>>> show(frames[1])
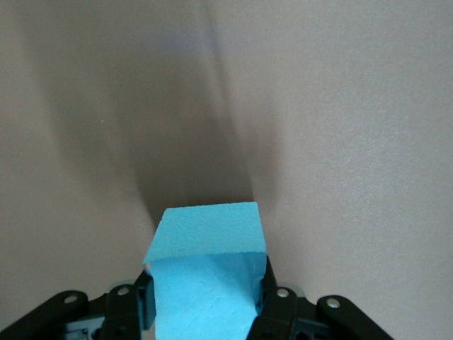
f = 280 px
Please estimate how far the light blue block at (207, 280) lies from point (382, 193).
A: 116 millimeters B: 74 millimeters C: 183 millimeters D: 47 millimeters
A
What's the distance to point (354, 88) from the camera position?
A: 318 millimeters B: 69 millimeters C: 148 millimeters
C
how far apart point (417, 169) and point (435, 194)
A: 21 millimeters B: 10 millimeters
A
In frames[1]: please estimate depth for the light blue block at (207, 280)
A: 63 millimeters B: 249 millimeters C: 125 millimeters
C
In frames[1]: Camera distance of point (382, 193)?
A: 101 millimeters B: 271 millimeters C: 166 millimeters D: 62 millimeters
C
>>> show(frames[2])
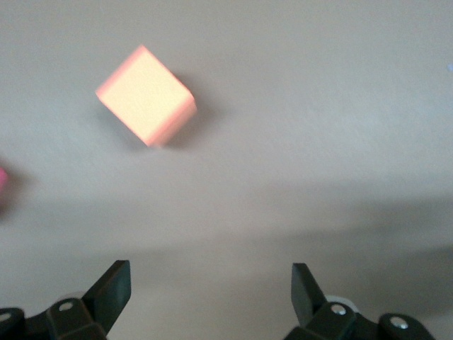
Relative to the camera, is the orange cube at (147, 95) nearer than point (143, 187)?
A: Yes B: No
A
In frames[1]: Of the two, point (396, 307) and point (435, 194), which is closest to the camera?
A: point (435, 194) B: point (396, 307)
A
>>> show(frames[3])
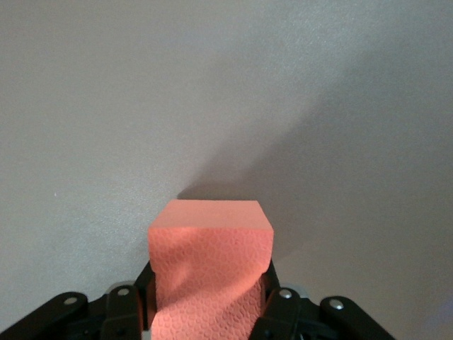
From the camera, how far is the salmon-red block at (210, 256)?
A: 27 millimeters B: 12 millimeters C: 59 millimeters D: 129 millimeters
D
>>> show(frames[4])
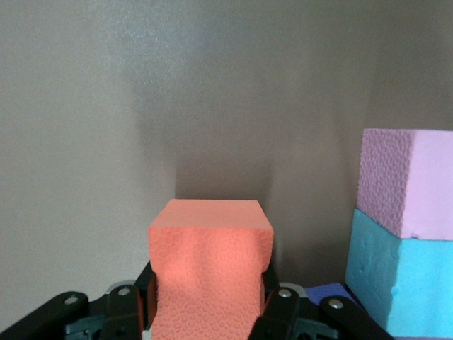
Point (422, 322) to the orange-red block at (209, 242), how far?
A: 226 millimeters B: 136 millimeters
B
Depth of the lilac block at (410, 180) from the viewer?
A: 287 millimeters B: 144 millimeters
B
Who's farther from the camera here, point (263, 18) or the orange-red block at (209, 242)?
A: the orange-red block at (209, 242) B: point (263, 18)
B
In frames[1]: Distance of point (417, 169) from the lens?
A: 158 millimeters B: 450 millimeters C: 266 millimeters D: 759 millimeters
A
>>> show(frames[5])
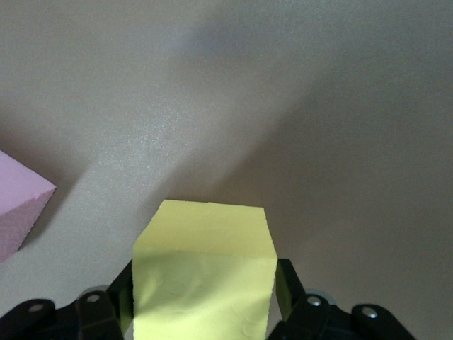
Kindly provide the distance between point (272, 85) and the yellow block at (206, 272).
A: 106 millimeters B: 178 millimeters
A
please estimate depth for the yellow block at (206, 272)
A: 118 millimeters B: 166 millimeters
A
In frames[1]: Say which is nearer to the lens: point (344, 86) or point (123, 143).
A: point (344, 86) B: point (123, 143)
A
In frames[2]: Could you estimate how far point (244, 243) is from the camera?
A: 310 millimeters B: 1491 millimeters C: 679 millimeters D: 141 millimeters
A
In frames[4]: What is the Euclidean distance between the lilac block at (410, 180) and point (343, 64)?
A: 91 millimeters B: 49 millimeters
A
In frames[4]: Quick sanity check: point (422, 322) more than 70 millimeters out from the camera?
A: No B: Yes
B
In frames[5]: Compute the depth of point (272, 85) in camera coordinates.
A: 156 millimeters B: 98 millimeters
A
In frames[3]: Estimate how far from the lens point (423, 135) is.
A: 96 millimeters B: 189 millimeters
B
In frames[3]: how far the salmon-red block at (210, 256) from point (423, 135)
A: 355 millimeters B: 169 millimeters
B
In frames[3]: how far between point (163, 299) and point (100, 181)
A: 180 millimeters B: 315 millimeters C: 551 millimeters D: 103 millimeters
D
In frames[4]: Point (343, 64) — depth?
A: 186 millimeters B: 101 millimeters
A
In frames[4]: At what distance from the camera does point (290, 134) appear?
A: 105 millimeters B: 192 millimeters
B
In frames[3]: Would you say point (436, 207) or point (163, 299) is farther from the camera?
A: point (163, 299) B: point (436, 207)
B
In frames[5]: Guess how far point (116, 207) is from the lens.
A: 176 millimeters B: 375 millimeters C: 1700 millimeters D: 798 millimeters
A
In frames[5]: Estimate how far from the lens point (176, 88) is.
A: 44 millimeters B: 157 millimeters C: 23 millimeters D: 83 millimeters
B
